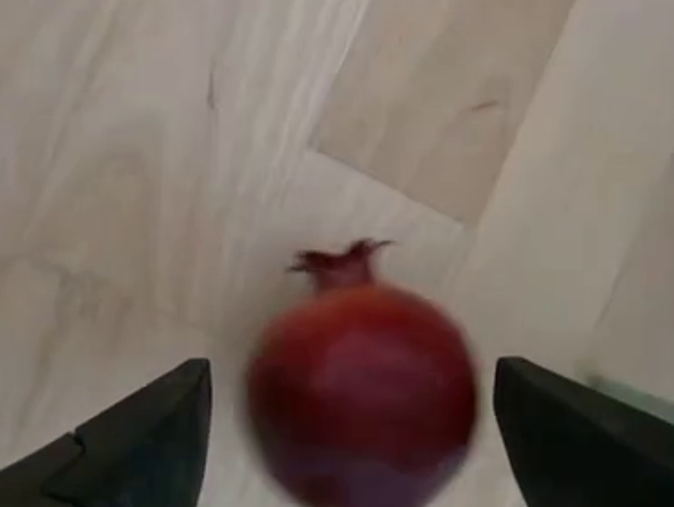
Q1. How wide should I open the fingers to get around the dark red ball at x=361, y=402? Report lengths in centimeters.
A1. 4.5 cm.

Q2. From this vantage point, how far off is the dark red ball at x=361, y=402? Report lengths in centimeters.
A2. 10.3 cm.

